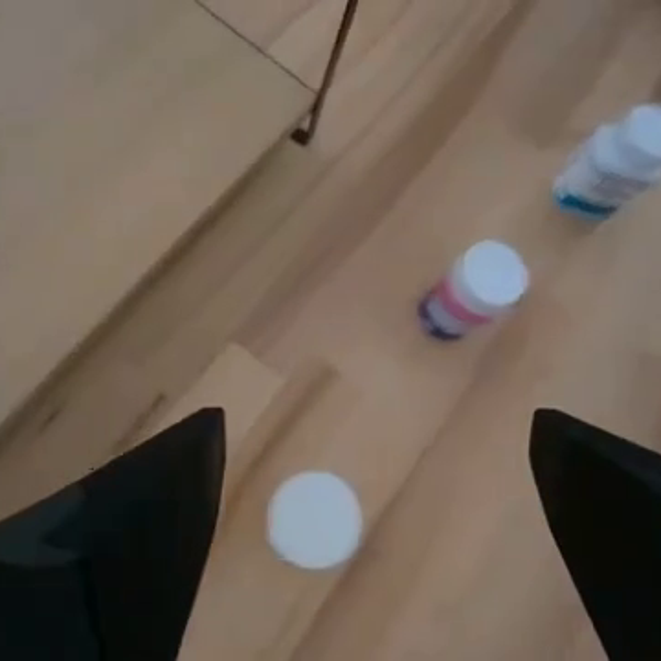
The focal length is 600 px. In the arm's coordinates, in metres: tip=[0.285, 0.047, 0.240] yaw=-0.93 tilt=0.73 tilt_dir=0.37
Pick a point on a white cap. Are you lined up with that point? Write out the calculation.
White cap: pixel (314, 511)
Where the gripper would land if lowered straight down: (266, 508)
Offset right in the image ≈ 0.023 m
Offset up in the image ≈ -0.001 m
Image right, in the arm's axes = (cos(yaw), sin(yaw)) = (cos(-0.93), sin(-0.93)) = (0.598, -0.802)
Image up, in the arm's axes = (-sin(yaw), cos(yaw)) = (0.802, 0.598)
Move = offset right × image right + offset up × image up = 0.023 × (0.598, -0.802) + (-0.001) × (0.802, 0.598) = (0.013, -0.019) m
Target = tip + move = (0.285, 0.047) + (0.013, -0.019) = (0.298, 0.028) m
Length of the move = √(0.013² + (-0.019)²) = 0.023 m
Lined up (within 0.02 m)? 0.023 ≥ 0.02, so no
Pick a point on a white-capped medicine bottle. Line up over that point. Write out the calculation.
White-capped medicine bottle: pixel (472, 296)
Where the gripper would land if lowered straight down: (266, 508)
Offset right in the image ≈ 0.106 m
Offset up in the image ≈ 0.110 m
Image right, in the arm's axes = (cos(yaw), sin(yaw)) = (cos(-0.93), sin(-0.93)) = (0.598, -0.802)
Image up, in the arm's axes = (-sin(yaw), cos(yaw)) = (0.802, 0.598)
Move = offset right × image right + offset up × image up = 0.106 × (0.598, -0.802) + 0.110 × (0.802, 0.598) = (0.152, -0.019) m
Target = tip + move = (0.285, 0.047) + (0.152, -0.019) = (0.437, 0.028) m
Length of the move = √(0.152² + (-0.019)²) = 0.153 m
Already lined up (within 0.02 m)? 0.153 ≥ 0.02, so no
